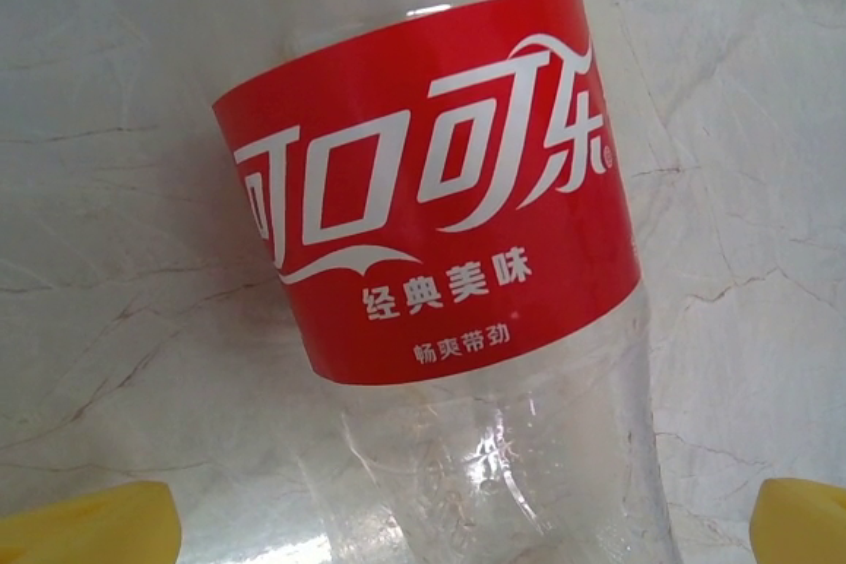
Work out how far the red-labelled bottle seen at (439,190) is from the camera's viewpoint. [millimetres]

72 mm

What's the left-right separation from the fingertips to the red-labelled bottle seen at (439,190), in millimetres?

left 3 mm

In the picture from the camera on the wrist, what's the up/down difference between the red-labelled bottle seen at (439,190) and the gripper's direction line, in millimetres?

up 52 mm

